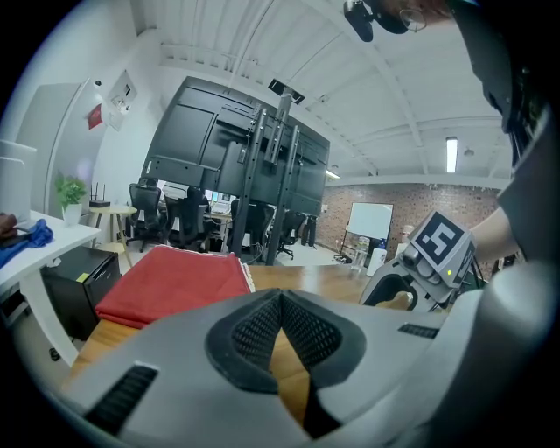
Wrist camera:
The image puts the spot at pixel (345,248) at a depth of 402.0 cm.
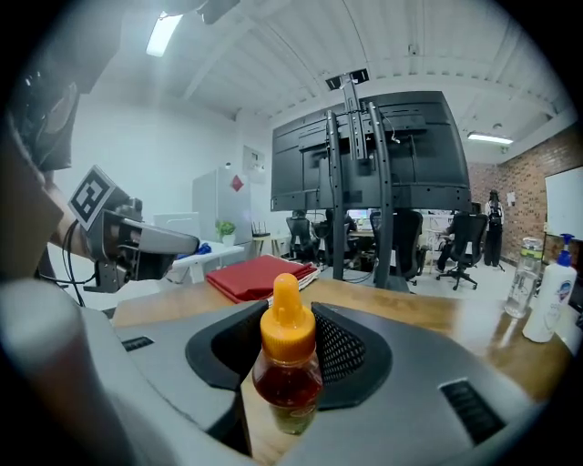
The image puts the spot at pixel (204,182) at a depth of 141.0 cm.
